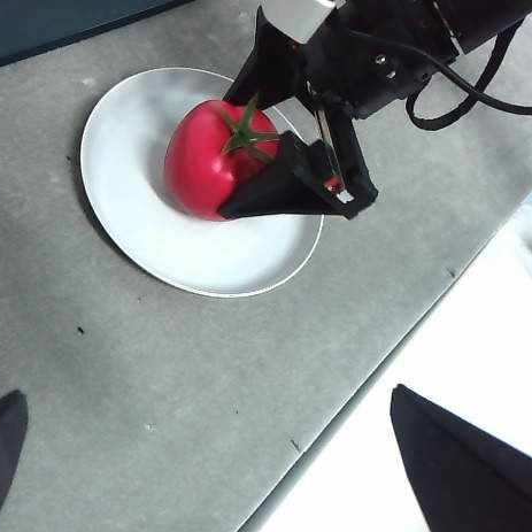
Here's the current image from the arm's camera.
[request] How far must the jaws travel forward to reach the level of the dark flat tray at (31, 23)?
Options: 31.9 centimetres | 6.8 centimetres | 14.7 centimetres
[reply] 31.9 centimetres
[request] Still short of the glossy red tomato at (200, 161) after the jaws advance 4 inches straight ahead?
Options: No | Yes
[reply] Yes
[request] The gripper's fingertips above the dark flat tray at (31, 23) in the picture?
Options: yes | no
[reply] no
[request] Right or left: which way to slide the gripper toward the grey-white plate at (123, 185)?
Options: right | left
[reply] left
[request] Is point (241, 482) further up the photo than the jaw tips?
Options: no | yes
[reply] no
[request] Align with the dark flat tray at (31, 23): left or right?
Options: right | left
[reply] left
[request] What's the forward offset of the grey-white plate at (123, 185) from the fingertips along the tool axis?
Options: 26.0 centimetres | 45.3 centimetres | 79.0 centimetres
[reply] 26.0 centimetres
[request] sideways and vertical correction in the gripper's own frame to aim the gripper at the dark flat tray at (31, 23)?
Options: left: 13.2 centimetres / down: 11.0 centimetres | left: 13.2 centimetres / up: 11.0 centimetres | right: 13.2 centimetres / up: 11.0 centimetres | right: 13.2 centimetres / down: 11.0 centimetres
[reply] left: 13.2 centimetres / up: 11.0 centimetres
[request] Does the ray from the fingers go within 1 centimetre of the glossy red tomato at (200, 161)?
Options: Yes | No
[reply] No
